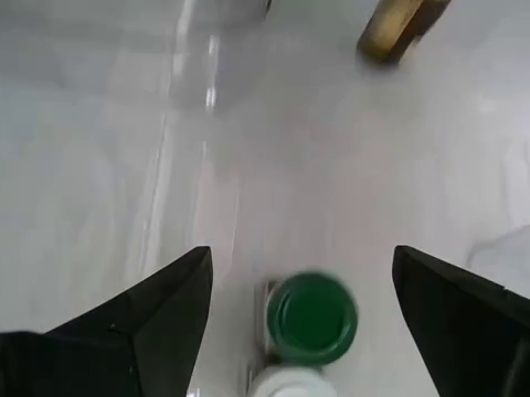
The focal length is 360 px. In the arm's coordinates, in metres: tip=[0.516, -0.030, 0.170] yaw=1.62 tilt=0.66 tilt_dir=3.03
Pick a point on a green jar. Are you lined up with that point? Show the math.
Green jar: pixel (311, 315)
Where the gripper would land, going straight down: (258, 287)
Error right in the image ≈ 0.016 m
Error up in the image ≈ -0.018 m
Image right, in the arm's axes = (cos(yaw), sin(yaw)) = (cos(1.62), sin(1.62)) = (-0.049, 0.999)
Image up, in the arm's axes = (-sin(yaw), cos(yaw)) = (-0.999, -0.049)
Move = error right × image right + error up × image up = 0.016 × (-0.049, 0.999) + (-0.018) × (-0.999, -0.049) = (0.017, 0.017) m
New position = tip + move = (0.516, -0.030) + (0.017, 0.017) = (0.533, -0.013) m
Length of the move = √(0.017² + 0.017²) = 0.024 m
Lined up (within 0.02 m)? 0.024 ≥ 0.02, so no
